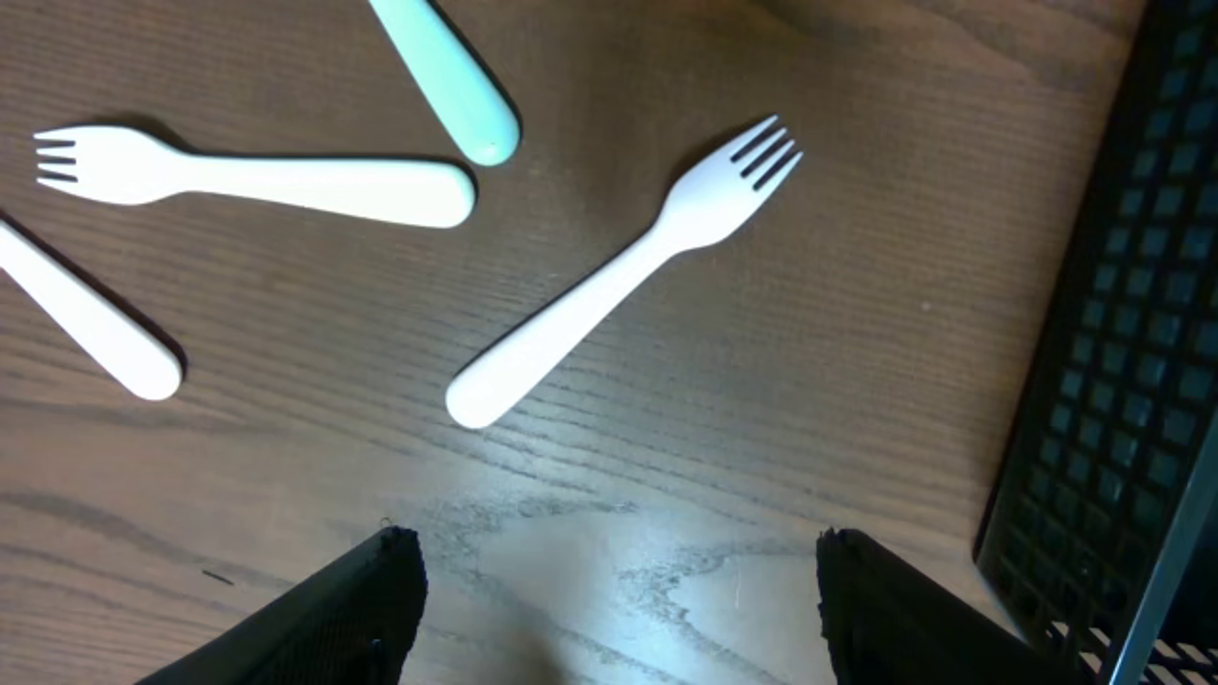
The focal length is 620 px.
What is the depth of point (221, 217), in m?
0.227
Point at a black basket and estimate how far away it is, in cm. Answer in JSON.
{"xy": [1125, 381], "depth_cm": 18.5}
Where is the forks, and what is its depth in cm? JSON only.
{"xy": [609, 286], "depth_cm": 22.7}
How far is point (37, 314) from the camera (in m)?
0.235
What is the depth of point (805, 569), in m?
0.251
